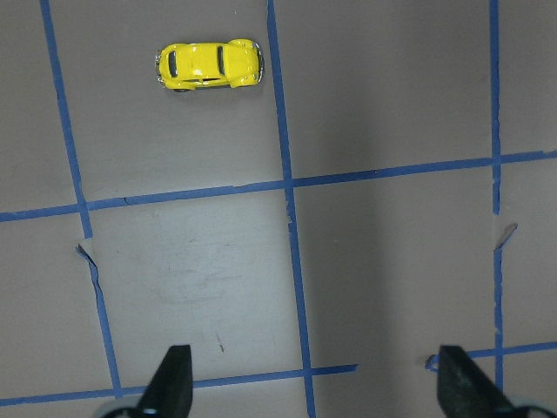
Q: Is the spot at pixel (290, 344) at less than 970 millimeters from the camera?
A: Yes
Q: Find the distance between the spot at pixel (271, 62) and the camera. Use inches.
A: It's 17.6 inches away.
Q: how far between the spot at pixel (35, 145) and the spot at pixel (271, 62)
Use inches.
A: About 11.3 inches apart.
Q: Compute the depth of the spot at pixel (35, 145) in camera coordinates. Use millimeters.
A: About 460 millimeters from the camera.
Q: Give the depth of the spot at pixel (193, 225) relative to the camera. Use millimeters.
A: Around 478 millimeters.
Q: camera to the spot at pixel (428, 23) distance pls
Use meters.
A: About 0.440 meters.
